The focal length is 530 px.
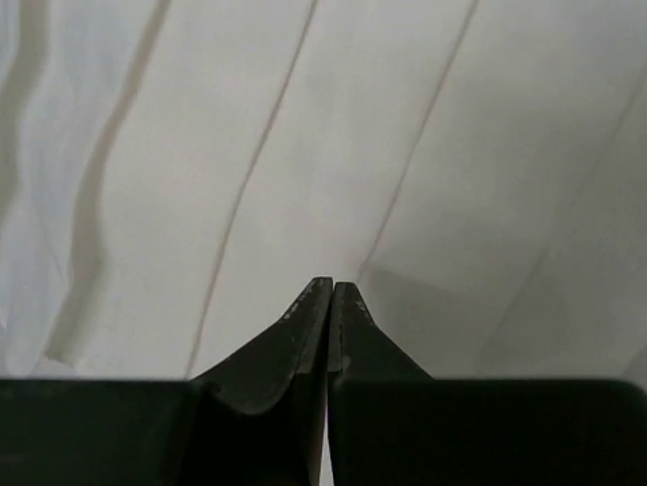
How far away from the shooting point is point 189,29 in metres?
0.17

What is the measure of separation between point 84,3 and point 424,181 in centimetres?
13.5

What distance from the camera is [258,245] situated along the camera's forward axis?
0.19m

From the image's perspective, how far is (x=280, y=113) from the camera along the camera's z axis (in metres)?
0.17

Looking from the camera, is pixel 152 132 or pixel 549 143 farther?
pixel 152 132

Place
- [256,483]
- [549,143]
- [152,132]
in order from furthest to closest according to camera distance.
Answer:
1. [152,132]
2. [549,143]
3. [256,483]

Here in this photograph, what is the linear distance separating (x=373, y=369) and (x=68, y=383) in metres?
0.06

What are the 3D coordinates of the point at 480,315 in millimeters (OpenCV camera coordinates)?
(48, 22, 161)

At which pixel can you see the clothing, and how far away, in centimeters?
(328, 64), 15.1 centimeters

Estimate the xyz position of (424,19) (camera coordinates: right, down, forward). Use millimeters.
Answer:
(26, -57, 134)

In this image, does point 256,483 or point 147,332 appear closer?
point 256,483

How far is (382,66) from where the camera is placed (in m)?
0.14

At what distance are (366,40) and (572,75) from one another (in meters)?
0.05

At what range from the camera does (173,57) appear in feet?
0.59

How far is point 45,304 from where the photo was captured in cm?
28.6

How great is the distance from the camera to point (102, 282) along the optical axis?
25.2 cm

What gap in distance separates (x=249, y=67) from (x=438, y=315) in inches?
3.83

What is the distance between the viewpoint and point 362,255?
0.569 ft
